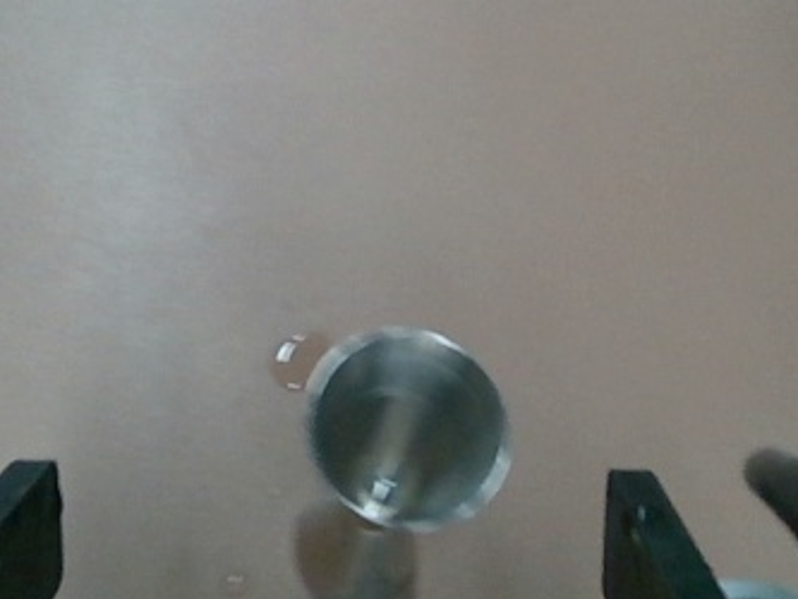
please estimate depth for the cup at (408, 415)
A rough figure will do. 24cm.
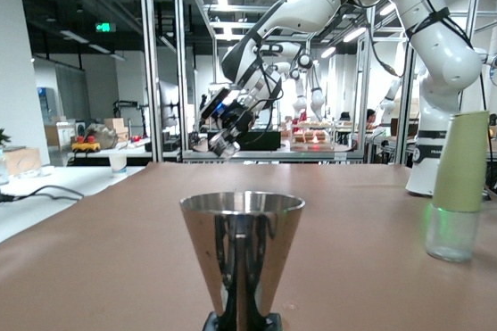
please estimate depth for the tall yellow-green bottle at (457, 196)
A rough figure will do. 53cm.
